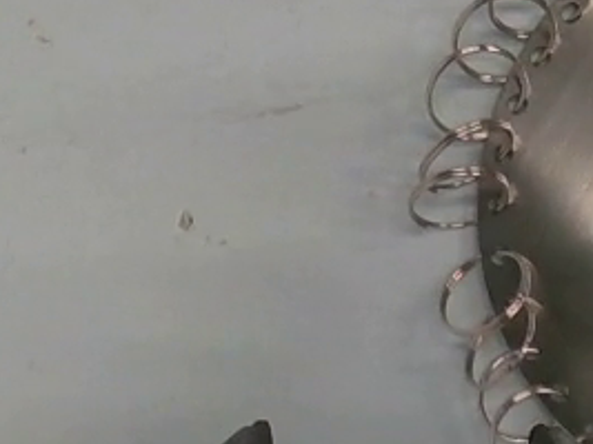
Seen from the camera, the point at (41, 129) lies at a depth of 23.1 centimeters.
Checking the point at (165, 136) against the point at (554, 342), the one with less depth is the point at (554, 342).
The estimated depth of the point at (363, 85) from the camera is 20.7 centimeters.
